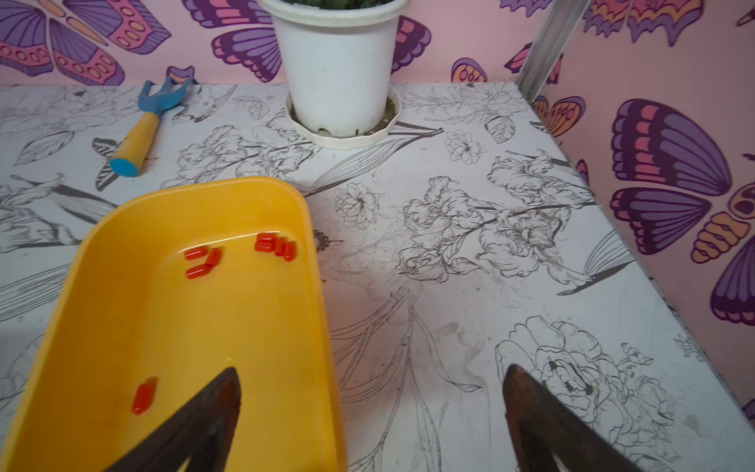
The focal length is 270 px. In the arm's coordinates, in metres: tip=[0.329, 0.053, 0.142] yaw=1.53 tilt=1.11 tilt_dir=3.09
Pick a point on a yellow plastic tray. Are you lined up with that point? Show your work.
Yellow plastic tray: at (245, 319)
Where the gripper would land if lowered vertically: (367, 415)
Gap right in the picture ≈ -0.108 m
Gap up in the picture ≈ 0.064 m
Picture right, in the arm's axes = (cos(yaw), sin(yaw)) = (cos(1.53), sin(1.53)) = (0.041, 0.999)
Picture up, in the arm's axes = (-sin(yaw), cos(yaw)) = (-0.999, 0.041)
Move = gap right × picture right + gap up × picture up = -0.108 × (0.041, 0.999) + 0.064 × (-0.999, 0.041) = (-0.068, -0.105) m
Target = tip + move = (0.329, 0.053) + (-0.068, -0.105) = (0.261, -0.052) m
Distance to move = √((-0.068)² + (-0.105)²) = 0.125 m
Lined up (within 0.02 m)? 0.125 ≥ 0.02, so no
